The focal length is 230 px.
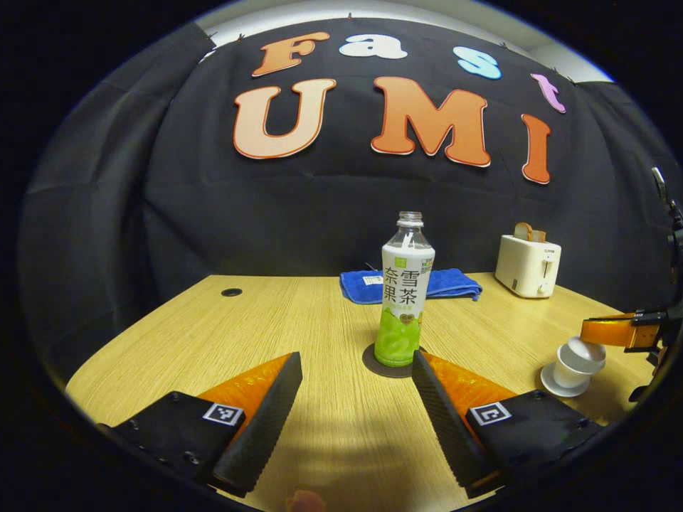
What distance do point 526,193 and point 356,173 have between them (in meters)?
0.191

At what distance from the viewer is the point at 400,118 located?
6.53 inches

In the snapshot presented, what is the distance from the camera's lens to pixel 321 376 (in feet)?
0.256

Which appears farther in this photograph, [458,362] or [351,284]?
[351,284]

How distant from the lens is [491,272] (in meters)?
0.212

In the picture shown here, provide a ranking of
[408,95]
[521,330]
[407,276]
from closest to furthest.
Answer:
[407,276] < [521,330] < [408,95]

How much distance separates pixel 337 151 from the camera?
0.575 feet

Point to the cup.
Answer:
(570, 361)

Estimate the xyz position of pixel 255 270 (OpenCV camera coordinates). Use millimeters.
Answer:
(-80, 15, 202)

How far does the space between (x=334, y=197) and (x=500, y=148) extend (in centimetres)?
18.4

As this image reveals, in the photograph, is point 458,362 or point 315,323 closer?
point 458,362

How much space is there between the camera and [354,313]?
136 mm

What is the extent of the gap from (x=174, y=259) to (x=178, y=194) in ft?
0.240

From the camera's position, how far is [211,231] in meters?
0.186

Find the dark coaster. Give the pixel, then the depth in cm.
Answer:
[388, 372], 7.9 cm

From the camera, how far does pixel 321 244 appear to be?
0.645 feet

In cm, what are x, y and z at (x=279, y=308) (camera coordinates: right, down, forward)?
(-4.0, 3.8, 13.8)

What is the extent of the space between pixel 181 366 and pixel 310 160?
186 mm

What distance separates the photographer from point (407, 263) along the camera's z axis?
0.072 metres
